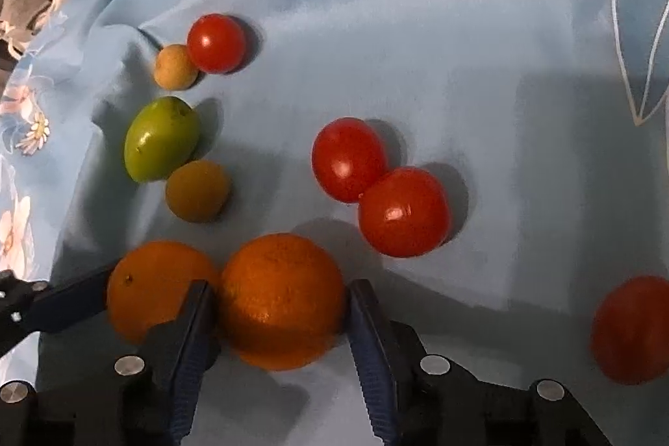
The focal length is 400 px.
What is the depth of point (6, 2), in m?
0.518
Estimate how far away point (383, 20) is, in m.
0.161
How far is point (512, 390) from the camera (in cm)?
6.8
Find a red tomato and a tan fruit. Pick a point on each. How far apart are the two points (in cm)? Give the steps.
Red tomato: at (402, 215), depth: about 10.9 cm
Tan fruit: at (175, 69), depth: about 20.8 cm
Offset across the image: about 11.7 cm
Depth offset = 20.8 - 10.9 = 9.9 cm
Distance = sqrt(offset across the image^2 + depth offset^2) = sqrt(11.7^2 + 9.9^2) = 15.3 cm
